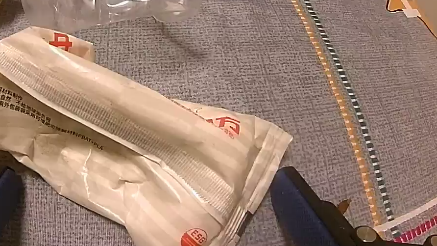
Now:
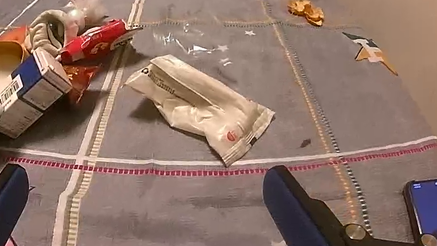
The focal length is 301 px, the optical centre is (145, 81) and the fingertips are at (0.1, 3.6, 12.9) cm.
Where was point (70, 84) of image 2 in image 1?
out of view
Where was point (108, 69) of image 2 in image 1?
out of view
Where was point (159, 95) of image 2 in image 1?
[20, 130]
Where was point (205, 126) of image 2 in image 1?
[127, 211]
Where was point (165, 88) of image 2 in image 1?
[31, 113]
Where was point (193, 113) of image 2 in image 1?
[101, 167]
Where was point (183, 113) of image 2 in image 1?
[79, 170]
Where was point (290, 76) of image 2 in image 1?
[300, 38]
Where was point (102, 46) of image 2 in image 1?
out of view
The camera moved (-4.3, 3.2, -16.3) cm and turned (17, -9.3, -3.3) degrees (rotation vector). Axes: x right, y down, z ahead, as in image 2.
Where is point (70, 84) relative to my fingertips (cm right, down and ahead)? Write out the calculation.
In image 1: out of view, so can't triangulate
Estimated depth: about 26.0 cm
Right of the camera = (x - centre x) * depth / focal length = (70 - 145) * 26.0 / 301 = -6.5 cm
Down from the camera = (y - centre y) * depth / focal length = (84 - 81) * 26.0 / 301 = 0.3 cm
From the fingertips = (right, down, depth) - fingertips = (-6.5, 0.3, 26.0) - (0.1, 3.6, 12.9) = (-6.6, -3.3, 13.1) cm
If I closed now, would that point be between the fingertips? no
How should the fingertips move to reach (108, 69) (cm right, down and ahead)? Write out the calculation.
In image 1: out of view, so can't triangulate
Estimated depth: about 33.7 cm
Right of the camera: about -4.2 cm
Down from the camera: about -1.2 cm
From the fingertips = (right, down, depth) - fingertips = (-4.2, -1.2, 33.7) - (0.1, 3.6, 12.9) = (-4.3, -4.8, 20.8) cm
If I closed now, would that point be between the fingertips? no
